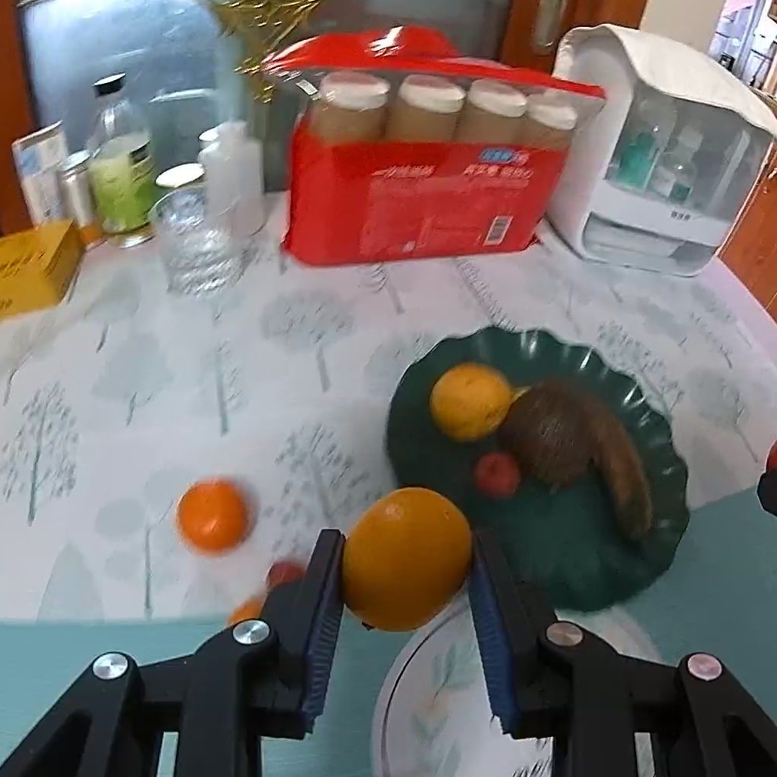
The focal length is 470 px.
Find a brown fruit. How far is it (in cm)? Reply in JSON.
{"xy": [556, 436], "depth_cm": 29.7}
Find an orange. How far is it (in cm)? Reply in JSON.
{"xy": [406, 559], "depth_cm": 10.2}
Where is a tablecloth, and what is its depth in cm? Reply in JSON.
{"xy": [133, 366], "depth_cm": 35.3}
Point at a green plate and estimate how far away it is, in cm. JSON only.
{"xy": [563, 351], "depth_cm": 39.2}
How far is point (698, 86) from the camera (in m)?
0.33
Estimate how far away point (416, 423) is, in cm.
33.3
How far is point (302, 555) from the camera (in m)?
0.29
